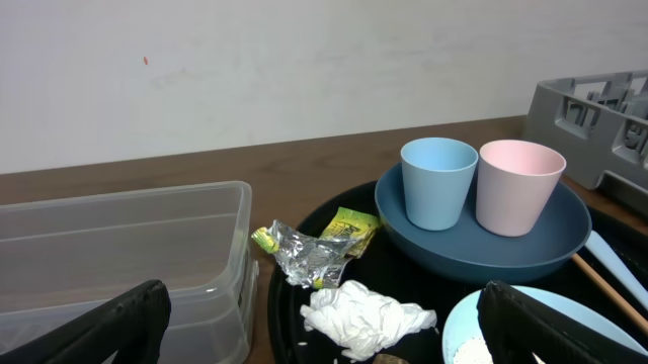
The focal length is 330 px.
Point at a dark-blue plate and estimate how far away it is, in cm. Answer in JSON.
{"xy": [451, 246], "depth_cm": 33.9}
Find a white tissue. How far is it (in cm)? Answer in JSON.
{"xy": [360, 317], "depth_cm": 24.8}
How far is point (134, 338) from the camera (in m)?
0.078
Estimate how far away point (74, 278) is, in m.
0.325
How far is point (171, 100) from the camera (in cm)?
55.0
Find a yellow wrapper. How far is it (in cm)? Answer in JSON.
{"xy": [351, 225], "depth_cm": 37.2}
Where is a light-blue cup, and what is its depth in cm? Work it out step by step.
Position in the image: (439, 160)
Edges: (439, 138), (439, 230)
Size in the image = 230 - 138 = 92 px
True size ≈ 10.0 cm
Distance = focal length * true size / size in the image = 330 * 10.0 / 92 = 35.9 cm
